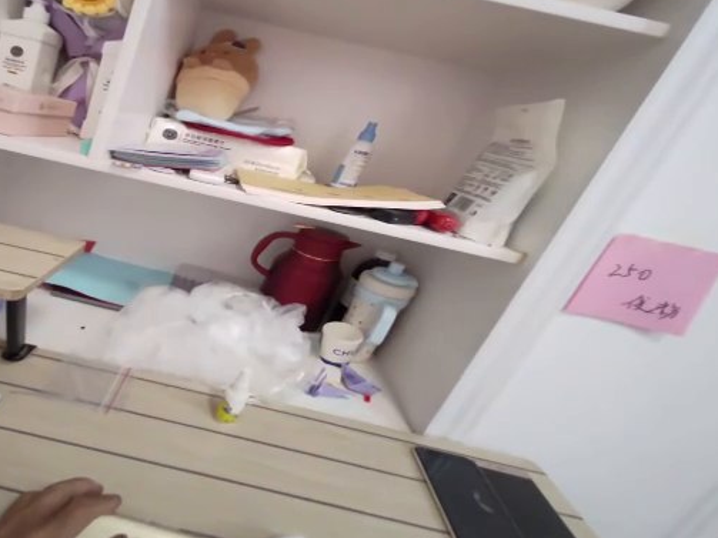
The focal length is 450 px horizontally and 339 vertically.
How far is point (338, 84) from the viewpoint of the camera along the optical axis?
803 mm

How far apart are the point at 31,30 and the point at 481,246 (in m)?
0.771

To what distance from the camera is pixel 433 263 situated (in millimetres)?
901

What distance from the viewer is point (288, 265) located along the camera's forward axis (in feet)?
2.863

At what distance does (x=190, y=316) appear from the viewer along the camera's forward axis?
709mm

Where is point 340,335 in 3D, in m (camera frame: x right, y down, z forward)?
(-0.038, 0.149, 0.854)

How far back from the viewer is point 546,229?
2.233 feet

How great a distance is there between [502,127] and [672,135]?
19.7 cm

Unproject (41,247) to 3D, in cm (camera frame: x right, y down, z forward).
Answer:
(-33.6, -2.1, 42.4)

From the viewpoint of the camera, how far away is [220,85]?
0.648 metres

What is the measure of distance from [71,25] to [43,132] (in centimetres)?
24.5

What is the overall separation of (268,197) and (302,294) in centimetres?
34.9

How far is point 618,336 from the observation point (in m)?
0.729

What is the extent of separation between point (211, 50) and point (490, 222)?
0.546m

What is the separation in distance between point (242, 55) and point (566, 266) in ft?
1.976

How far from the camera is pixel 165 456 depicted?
502 millimetres

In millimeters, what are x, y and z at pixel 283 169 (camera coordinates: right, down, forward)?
(-116, -214, 726)

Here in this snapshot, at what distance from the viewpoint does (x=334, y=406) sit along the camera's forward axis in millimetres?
741
